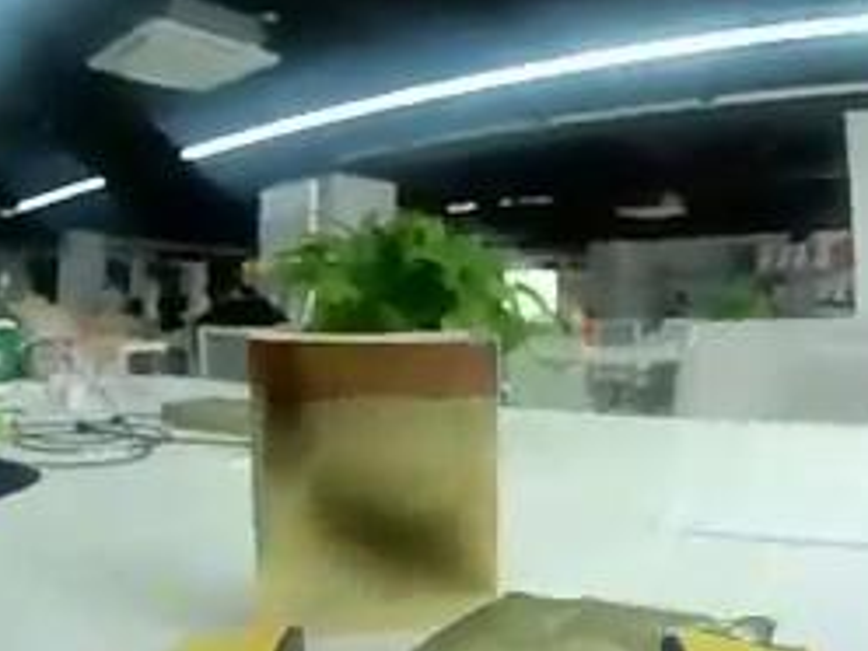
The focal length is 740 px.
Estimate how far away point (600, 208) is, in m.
5.928
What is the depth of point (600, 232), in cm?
595.6
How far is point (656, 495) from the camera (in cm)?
64.4
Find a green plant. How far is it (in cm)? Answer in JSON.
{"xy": [404, 271], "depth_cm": 94.7}
